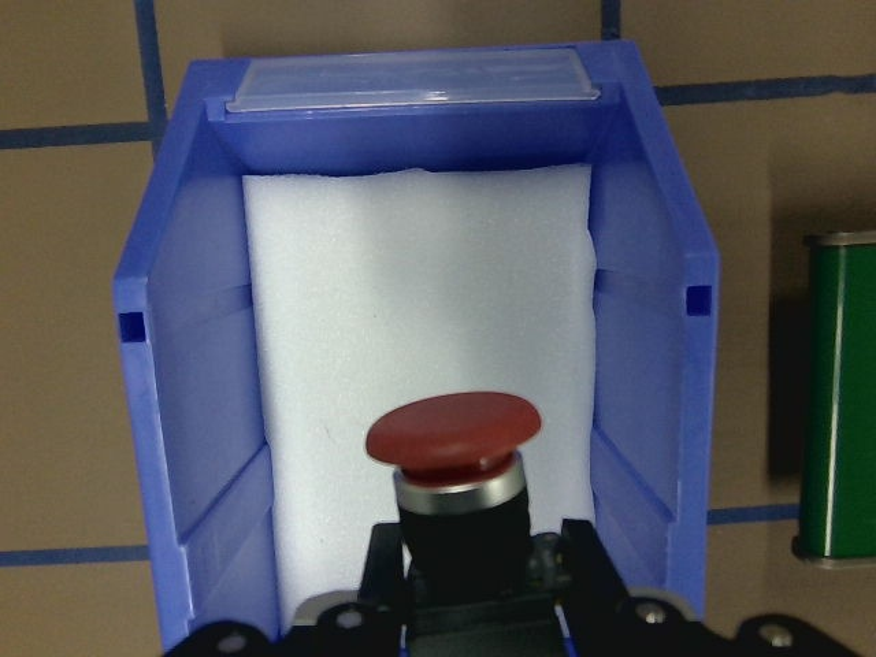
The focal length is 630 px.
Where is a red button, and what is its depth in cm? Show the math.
Pixel: (463, 430)
Edge pixels: (365, 443), (540, 425)
Apparent size = √((540 - 365)² + (443 - 425)²) = 176 px
Actual size ≈ 3.8 cm
Depth = focal length · actual size / apparent size = 630 · 3.8 / 176 = 13.6 cm
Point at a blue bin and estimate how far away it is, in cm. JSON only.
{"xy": [184, 297], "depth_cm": 24.3}
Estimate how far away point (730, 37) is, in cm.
33.0
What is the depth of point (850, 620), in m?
0.388
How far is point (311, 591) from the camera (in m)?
0.343
